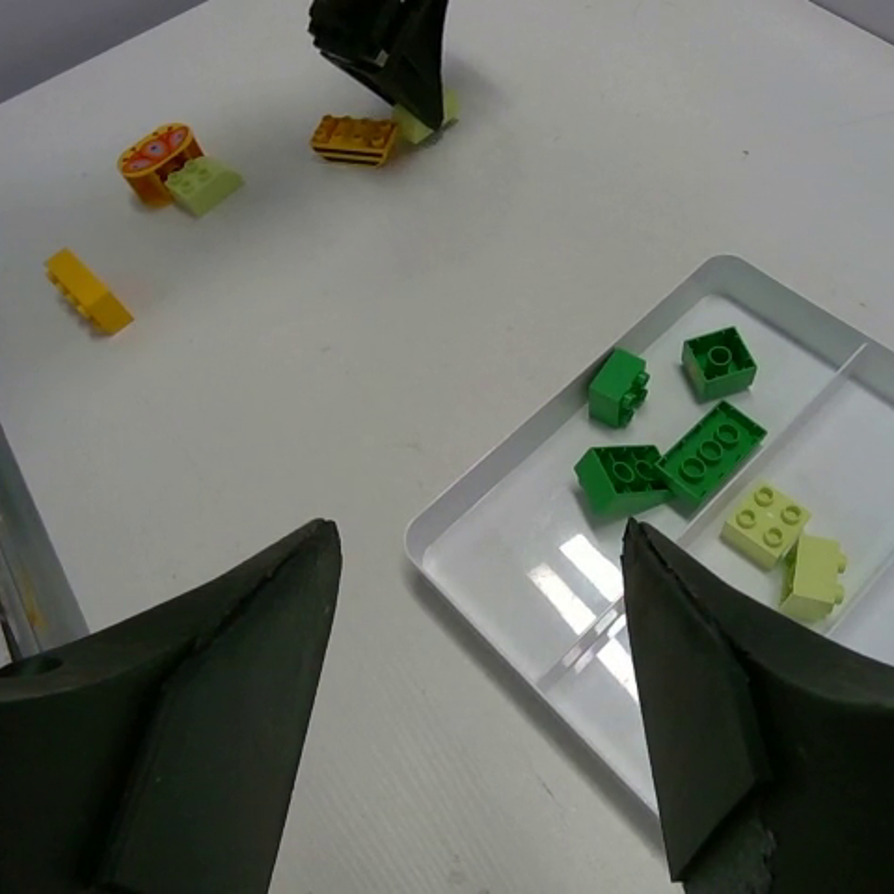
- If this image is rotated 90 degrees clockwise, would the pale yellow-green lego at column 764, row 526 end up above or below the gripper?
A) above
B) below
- B) below
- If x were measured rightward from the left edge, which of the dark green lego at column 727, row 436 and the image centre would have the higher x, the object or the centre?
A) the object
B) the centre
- A) the object
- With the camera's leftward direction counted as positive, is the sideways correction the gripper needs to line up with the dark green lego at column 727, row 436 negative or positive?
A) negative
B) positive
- A) negative
